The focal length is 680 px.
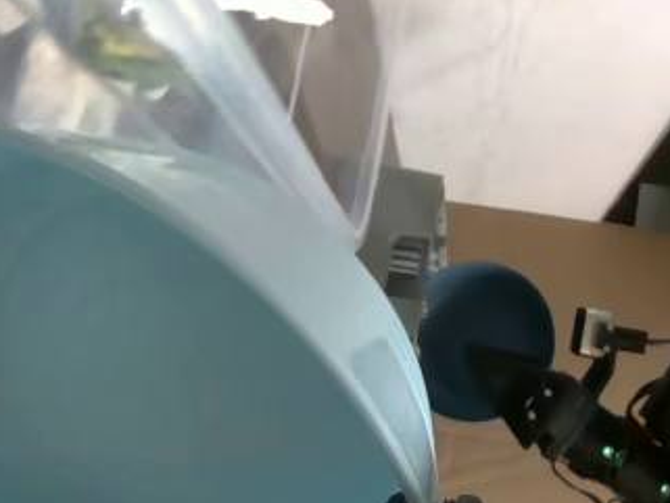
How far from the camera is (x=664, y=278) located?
112.8cm

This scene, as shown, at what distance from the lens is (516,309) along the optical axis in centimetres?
82.7

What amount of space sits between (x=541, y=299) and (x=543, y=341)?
2.04 inches

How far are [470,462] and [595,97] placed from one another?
0.651 m

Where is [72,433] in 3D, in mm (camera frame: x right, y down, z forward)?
(-49, 35, 135)

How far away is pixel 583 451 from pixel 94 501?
0.476 m

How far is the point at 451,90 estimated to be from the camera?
839 mm

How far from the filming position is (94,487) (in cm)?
13.7

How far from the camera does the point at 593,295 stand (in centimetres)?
114.7

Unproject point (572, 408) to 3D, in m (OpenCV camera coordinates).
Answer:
(0.186, 0.122, 0.505)

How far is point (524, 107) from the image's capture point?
2.752 ft

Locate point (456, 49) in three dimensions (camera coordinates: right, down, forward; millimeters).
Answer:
(133, -219, 738)

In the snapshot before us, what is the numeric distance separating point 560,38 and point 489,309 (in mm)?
335

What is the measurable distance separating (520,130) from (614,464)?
0.509 metres

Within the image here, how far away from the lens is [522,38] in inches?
27.21

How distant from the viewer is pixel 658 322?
111.7 centimetres

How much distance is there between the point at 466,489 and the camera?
112.1 centimetres
